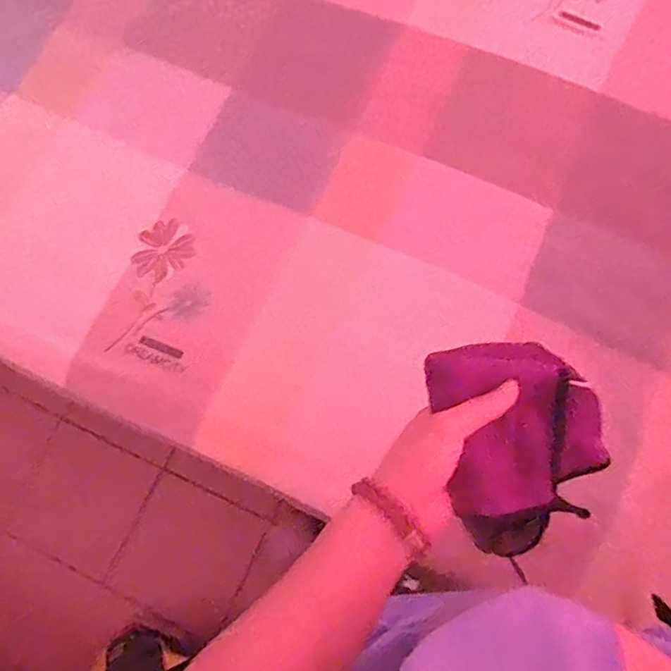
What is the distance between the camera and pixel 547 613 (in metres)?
0.275

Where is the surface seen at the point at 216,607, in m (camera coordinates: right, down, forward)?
(-0.275, 0.625, 1.279)

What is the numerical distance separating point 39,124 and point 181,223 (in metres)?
0.353

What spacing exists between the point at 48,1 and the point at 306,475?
1041mm

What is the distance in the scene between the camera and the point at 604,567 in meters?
0.794

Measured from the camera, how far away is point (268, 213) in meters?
0.909

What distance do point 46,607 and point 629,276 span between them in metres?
1.425

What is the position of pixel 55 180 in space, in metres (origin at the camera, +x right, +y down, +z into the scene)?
(-0.492, -0.272, 0.977)

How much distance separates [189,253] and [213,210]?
0.081m

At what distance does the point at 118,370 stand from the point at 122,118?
46.5 centimetres

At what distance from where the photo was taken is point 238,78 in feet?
3.267

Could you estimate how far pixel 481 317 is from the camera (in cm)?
86.9

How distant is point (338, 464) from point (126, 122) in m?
0.704

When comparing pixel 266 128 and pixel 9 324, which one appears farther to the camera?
pixel 266 128

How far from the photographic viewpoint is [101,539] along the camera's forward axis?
1.345 m

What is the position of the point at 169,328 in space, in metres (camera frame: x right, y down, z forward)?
(-0.263, -0.011, 0.880)

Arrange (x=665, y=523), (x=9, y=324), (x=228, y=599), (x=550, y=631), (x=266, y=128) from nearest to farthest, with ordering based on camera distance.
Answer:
1. (x=550, y=631)
2. (x=665, y=523)
3. (x=9, y=324)
4. (x=266, y=128)
5. (x=228, y=599)

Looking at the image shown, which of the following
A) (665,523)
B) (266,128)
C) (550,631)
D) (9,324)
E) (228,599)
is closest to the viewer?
(550,631)

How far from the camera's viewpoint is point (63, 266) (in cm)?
92.3

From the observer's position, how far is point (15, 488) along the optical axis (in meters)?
1.423

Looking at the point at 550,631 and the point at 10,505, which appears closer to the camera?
the point at 550,631

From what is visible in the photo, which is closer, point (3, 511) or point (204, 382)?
point (204, 382)

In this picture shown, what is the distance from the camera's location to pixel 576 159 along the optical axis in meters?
0.954
